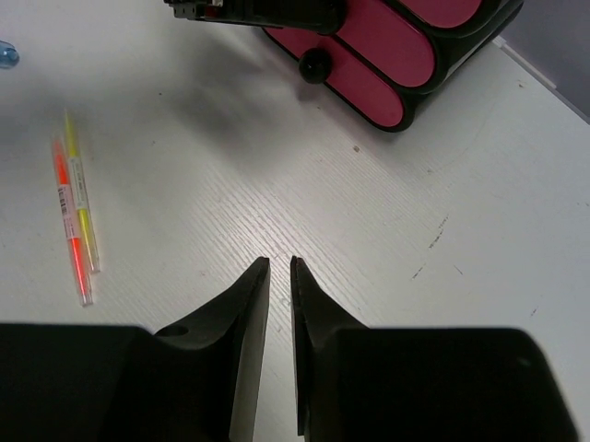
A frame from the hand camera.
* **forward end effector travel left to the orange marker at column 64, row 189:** 13.3 centimetres
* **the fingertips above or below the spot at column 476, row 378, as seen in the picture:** above
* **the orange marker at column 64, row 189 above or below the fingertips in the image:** above
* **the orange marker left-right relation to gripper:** left
